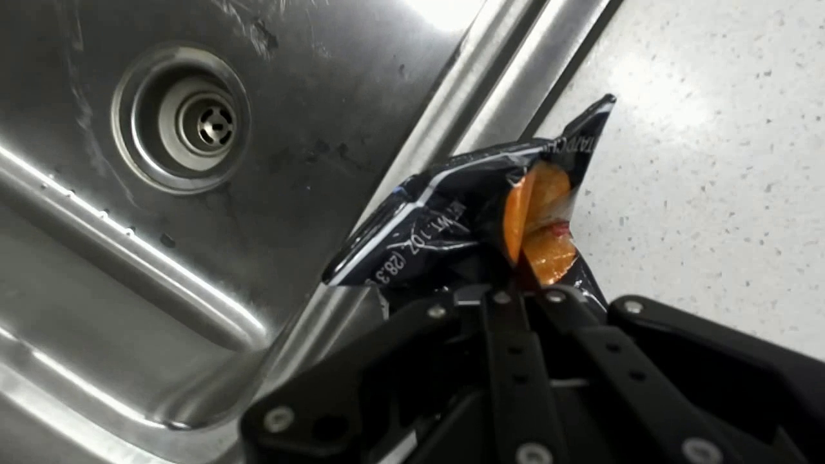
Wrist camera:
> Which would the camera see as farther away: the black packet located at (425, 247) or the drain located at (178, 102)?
The drain.
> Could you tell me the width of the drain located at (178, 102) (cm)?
11.2 cm.
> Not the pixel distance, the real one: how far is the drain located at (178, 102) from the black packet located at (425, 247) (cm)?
34.4 cm.
